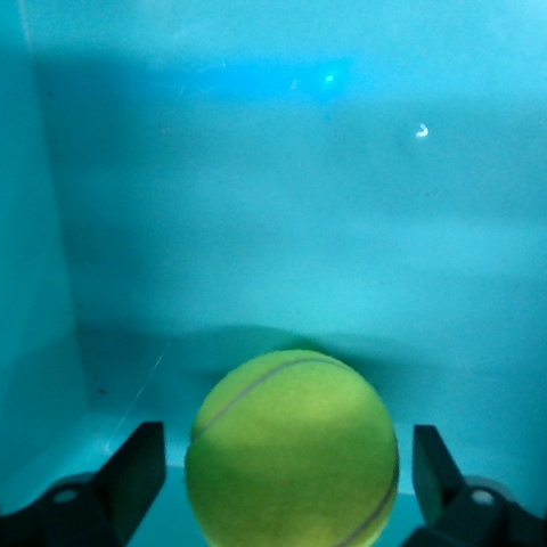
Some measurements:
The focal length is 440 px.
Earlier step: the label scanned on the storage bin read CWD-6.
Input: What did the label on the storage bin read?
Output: CWD-6
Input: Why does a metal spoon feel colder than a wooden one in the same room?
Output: Metal conducts heat away from your hand faster than wood does.
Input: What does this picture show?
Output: A yellow-green tennis ball sits between two black gripper fingers against smooth blue surfaces.
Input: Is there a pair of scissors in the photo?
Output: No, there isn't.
Input: Please say distance from gripper finger tip until the tennis ball at (293, 448).
Output: approx. 3.7 cm
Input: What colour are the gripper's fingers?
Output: Black
